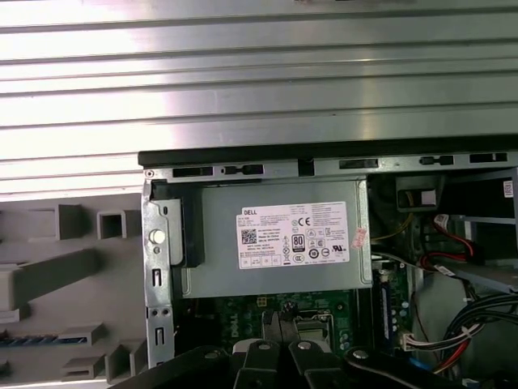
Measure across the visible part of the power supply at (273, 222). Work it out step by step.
True size ≈ 7.6 cm
Endpoints: (271, 183), (277, 292)
Size in pixels = √((277 - 271)² + (292 - 183)²) = 109 px
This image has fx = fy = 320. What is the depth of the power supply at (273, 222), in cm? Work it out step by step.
Depth = focal length × true size / size in pixels = 320 × 7.6 / 109 = 22.3 cm
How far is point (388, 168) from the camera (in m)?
0.22
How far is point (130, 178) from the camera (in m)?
0.38
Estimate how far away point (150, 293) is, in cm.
20.7
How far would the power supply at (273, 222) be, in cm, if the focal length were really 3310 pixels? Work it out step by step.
Depth = focal length × true size / size in pixels = 3310 × 7.6 / 109 = 230.8 cm
